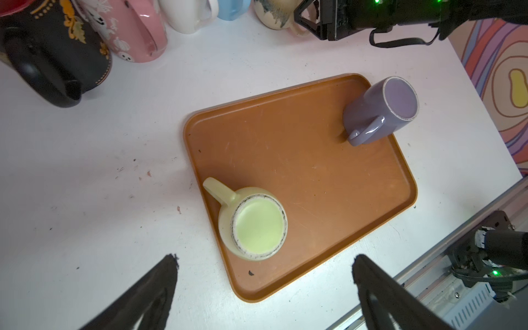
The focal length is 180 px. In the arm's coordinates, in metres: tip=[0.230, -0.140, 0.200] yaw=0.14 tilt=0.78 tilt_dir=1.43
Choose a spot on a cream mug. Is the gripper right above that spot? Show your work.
Cream mug: pixel (252, 216)
Spot straight below the gripper: (241, 244)
Gap right in the picture ≈ 0.009 m
Gap up in the picture ≈ 0.024 m
Picture right, in the arm's axes = (cos(yaw), sin(yaw)) = (cos(0.14), sin(0.14)) = (0.990, 0.140)
Picture up, in the arm's axes = (-sin(yaw), cos(yaw)) = (-0.140, 0.990)
Move = gap right · picture right + gap up · picture up = 0.009 · (0.990, 0.140) + 0.024 · (-0.140, 0.990) = (0.006, 0.025) m
Goal = tip + move = (0.230, -0.140) + (0.006, 0.025) = (0.236, -0.115) m
Length of the move = √(0.006² + 0.025²) = 0.026 m
Lined up (within 0.02 m)? 0.026 ≥ 0.02, so no
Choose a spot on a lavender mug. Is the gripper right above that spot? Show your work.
Lavender mug: pixel (384, 109)
Spot straight below the gripper: (241, 244)
Gap right in the picture ≈ 0.215 m
Gap up in the picture ≈ 0.173 m
Picture right, in the arm's axes = (cos(yaw), sin(yaw)) = (cos(0.14), sin(0.14)) = (0.990, 0.140)
Picture up, in the arm's axes = (-sin(yaw), cos(yaw)) = (-0.140, 0.990)
Move = gap right · picture right + gap up · picture up = 0.215 · (0.990, 0.140) + 0.173 · (-0.140, 0.990) = (0.189, 0.201) m
Goal = tip + move = (0.230, -0.140) + (0.189, 0.201) = (0.419, 0.061) m
Length of the move = √(0.189² + 0.201²) = 0.276 m
Lined up (within 0.02 m)? 0.276 ≥ 0.02, so no
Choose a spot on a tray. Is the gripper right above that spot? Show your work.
Tray: pixel (268, 141)
Spot straight below the gripper: (241, 244)
Gap right in the picture ≈ 0.055 m
Gap up in the picture ≈ 0.139 m
Picture right, in the arm's axes = (cos(yaw), sin(yaw)) = (cos(0.14), sin(0.14)) = (0.990, 0.140)
Picture up, in the arm's axes = (-sin(yaw), cos(yaw)) = (-0.140, 0.990)
Move = gap right · picture right + gap up · picture up = 0.055 · (0.990, 0.140) + 0.139 · (-0.140, 0.990) = (0.035, 0.145) m
Goal = tip + move = (0.230, -0.140) + (0.035, 0.145) = (0.265, 0.005) m
Length of the move = √(0.035² + 0.145²) = 0.149 m
Lined up (within 0.02 m)? 0.149 ≥ 0.02, so no
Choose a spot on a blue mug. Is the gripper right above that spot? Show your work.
Blue mug: pixel (228, 15)
Spot straight below the gripper: (241, 244)
Gap right in the picture ≈ -0.024 m
Gap up in the picture ≈ 0.352 m
Picture right, in the arm's axes = (cos(yaw), sin(yaw)) = (cos(0.14), sin(0.14)) = (0.990, 0.140)
Picture up, in the arm's axes = (-sin(yaw), cos(yaw)) = (-0.140, 0.990)
Move = gap right · picture right + gap up · picture up = -0.024 · (0.990, 0.140) + 0.352 · (-0.140, 0.990) = (-0.073, 0.345) m
Goal = tip + move = (0.230, -0.140) + (-0.073, 0.345) = (0.157, 0.205) m
Length of the move = √((-0.073)² + 0.345²) = 0.353 m
Lined up (within 0.02 m)? 0.353 ≥ 0.02, so no
